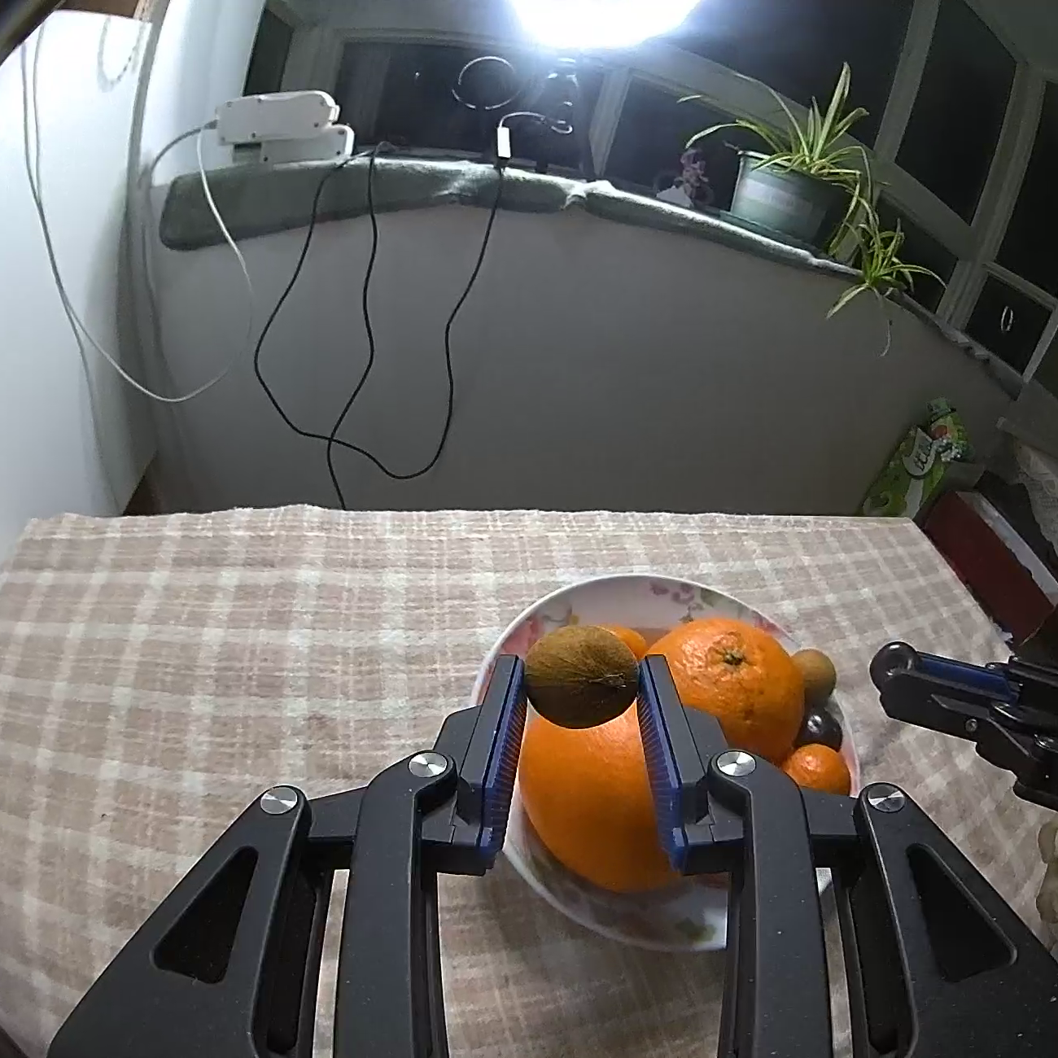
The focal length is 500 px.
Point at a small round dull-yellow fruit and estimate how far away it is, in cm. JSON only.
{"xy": [580, 674], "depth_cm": 10.9}
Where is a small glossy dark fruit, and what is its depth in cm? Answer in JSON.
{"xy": [819, 729], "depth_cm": 19.5}
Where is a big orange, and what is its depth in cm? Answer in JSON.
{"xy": [729, 670], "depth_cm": 18.4}
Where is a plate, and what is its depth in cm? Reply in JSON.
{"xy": [684, 916], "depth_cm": 13.9}
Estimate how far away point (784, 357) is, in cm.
61.5
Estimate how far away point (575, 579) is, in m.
0.289
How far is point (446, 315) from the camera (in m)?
0.457
